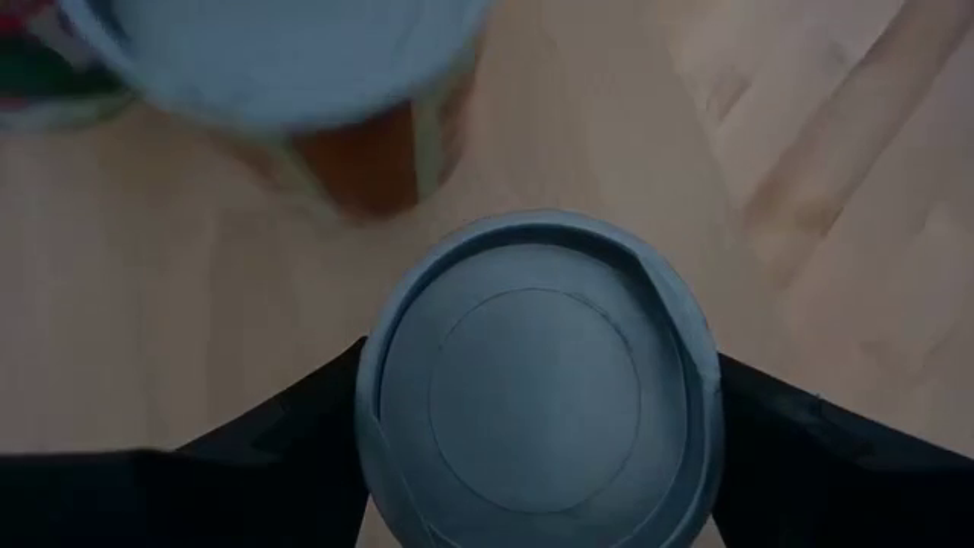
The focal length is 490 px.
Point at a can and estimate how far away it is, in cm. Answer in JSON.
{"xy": [539, 419], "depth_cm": 9.6}
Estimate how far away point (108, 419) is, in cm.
11.4
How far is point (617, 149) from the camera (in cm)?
13.9
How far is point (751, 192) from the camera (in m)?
0.304
